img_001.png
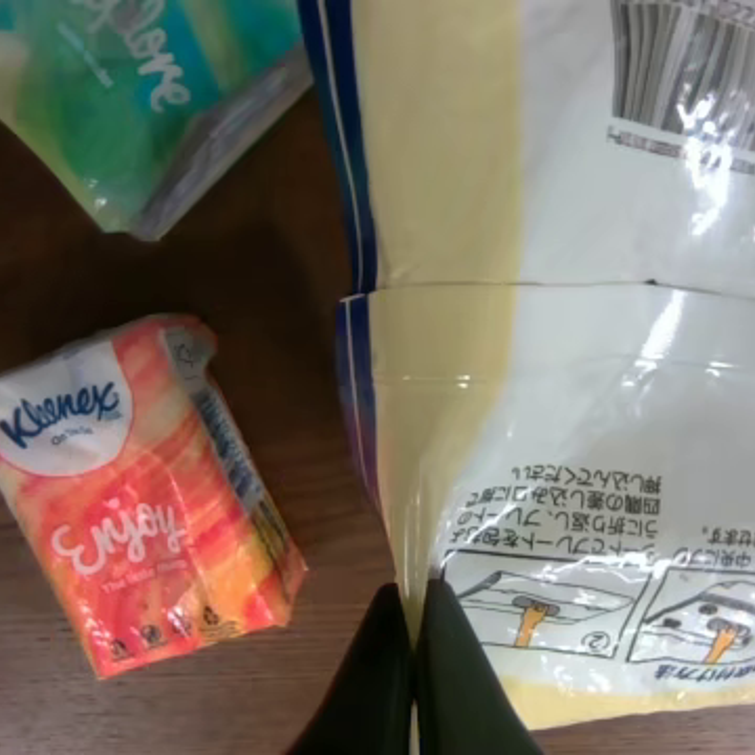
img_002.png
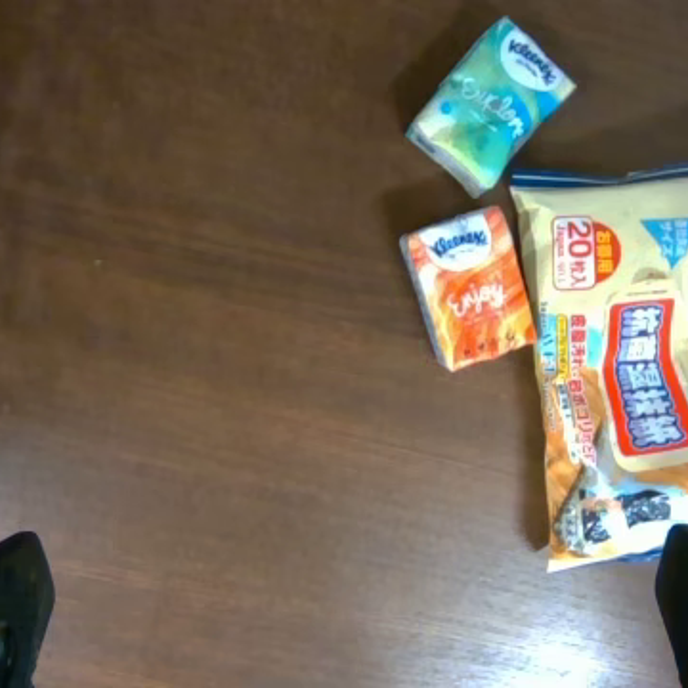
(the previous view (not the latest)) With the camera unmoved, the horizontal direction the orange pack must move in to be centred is right.
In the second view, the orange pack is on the right.
